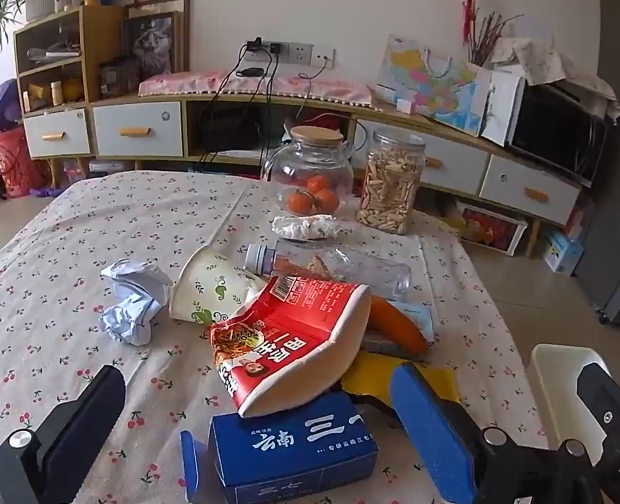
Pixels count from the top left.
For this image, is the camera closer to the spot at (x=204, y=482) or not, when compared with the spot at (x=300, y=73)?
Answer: Yes.
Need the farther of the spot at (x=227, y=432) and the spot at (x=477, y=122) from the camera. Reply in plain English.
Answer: Given the spot at (x=227, y=432) and the spot at (x=477, y=122), the farther one from the lens is the spot at (x=477, y=122).
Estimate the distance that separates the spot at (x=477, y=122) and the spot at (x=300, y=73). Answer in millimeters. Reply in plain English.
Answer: A straight line from the spot at (x=477, y=122) to the spot at (x=300, y=73) would be 664 mm long.
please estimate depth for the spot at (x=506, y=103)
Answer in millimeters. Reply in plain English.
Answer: From the viewpoint of this photo, the spot at (x=506, y=103) is 896 mm away.
